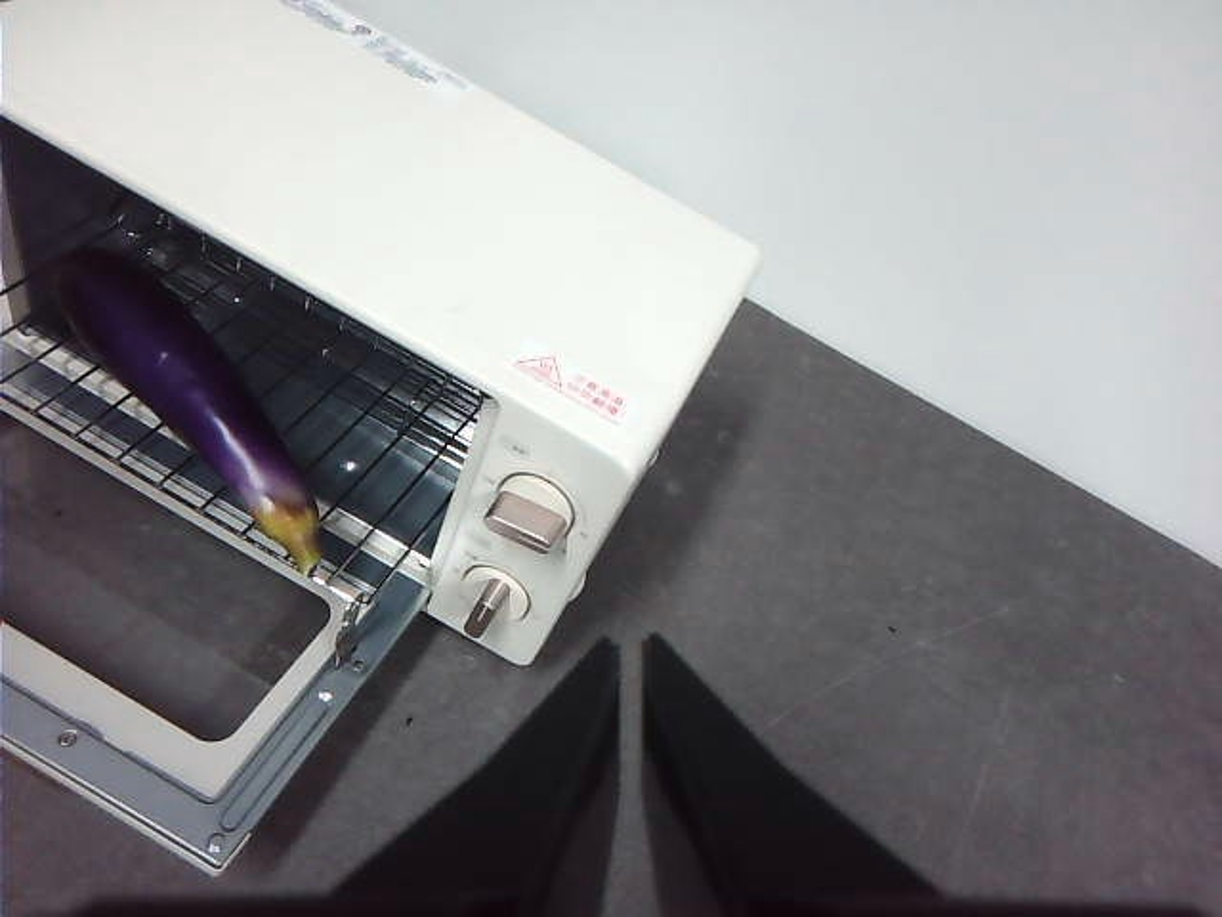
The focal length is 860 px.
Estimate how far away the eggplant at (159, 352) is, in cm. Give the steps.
Actual span: about 18.0 cm
Edges: (69, 258), (318, 517)
Apparent span = sqrt((318 - 69)^2 + (517 - 258)^2) = 359 px
Depth = focal length * actual span / apparent span = 860 * 18.0 / 359 = 43.1 cm
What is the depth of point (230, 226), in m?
0.347
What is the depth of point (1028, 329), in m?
0.753
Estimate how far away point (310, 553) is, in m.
0.398
